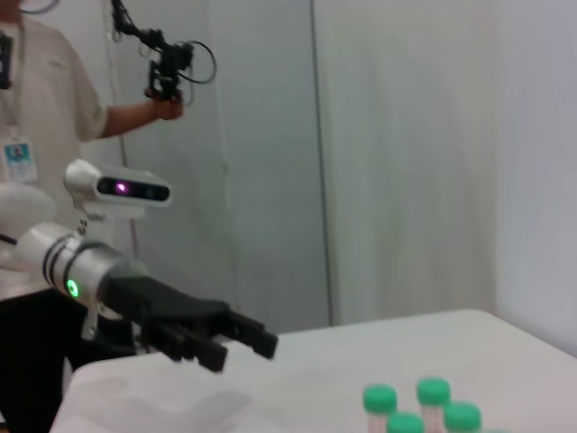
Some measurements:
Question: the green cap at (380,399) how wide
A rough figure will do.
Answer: About 2 centimetres.

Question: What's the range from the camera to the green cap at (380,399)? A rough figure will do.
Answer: About 34 centimetres.

